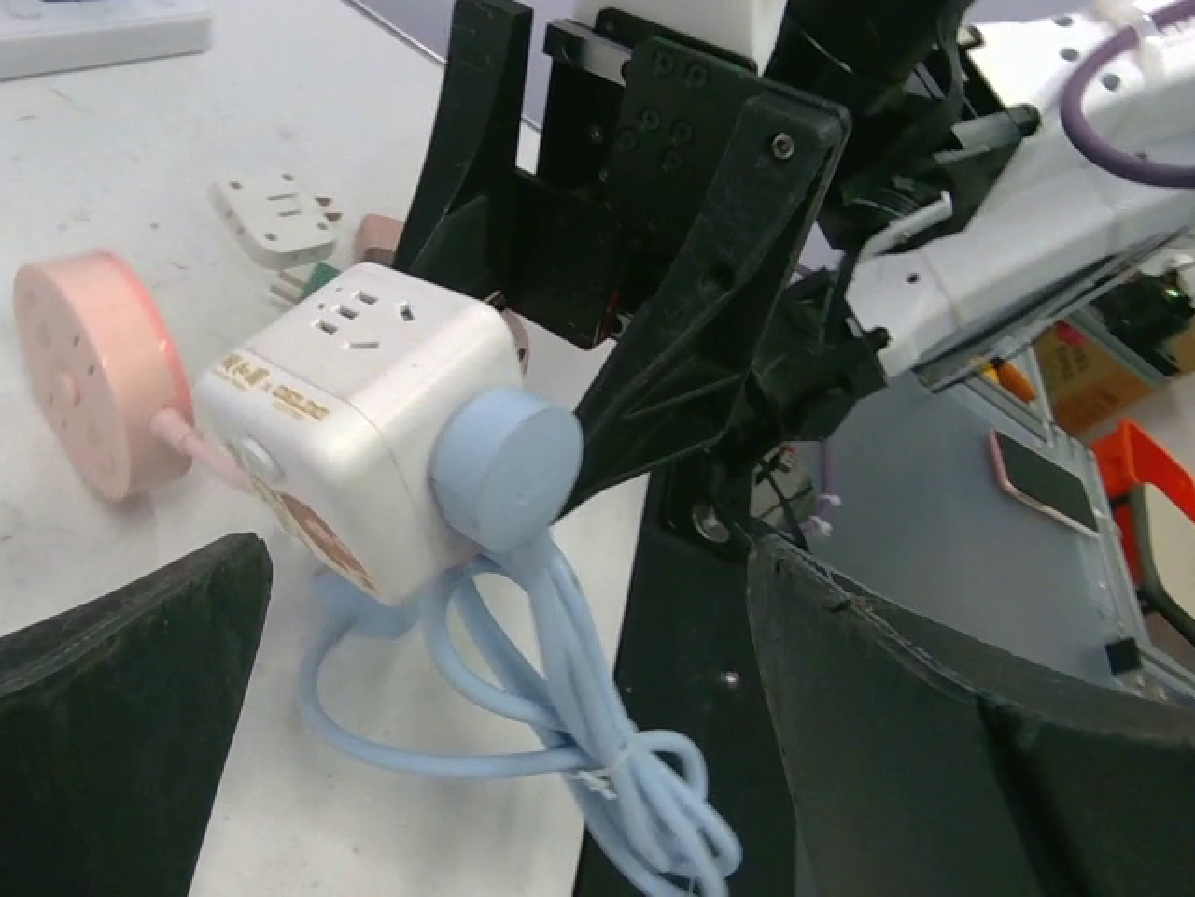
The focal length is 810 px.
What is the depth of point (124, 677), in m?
0.10
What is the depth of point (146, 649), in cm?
10.4
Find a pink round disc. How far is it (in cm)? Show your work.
Pixel: (103, 365)
Endpoints: (65, 258), (146, 488)
Size in pixels = sqrt((146 - 65)^2 + (488 - 258)^2) = 244 px
Real size: about 9.5 cm
Depth = focal length * real size / size in pixels = 810 * 9.5 / 244 = 31.5 cm
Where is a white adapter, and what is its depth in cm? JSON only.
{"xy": [281, 219], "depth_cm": 47.8}
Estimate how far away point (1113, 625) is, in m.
0.77
